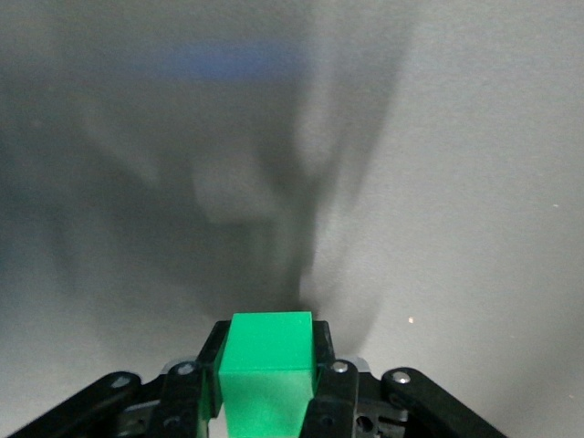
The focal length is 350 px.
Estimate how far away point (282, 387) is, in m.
0.122
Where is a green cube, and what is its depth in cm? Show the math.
Position in the image: (266, 370)
Edge pixels: (219, 376), (313, 374)
Apparent size = sqrt((313 - 219)^2 + (376 - 374)^2) = 94 px
Real size ≈ 3.2 cm
Depth = focal length * real size / apparent size = 350 * 3.2 / 94 = 11.9 cm
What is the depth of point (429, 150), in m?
0.145
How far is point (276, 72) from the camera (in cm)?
12.7
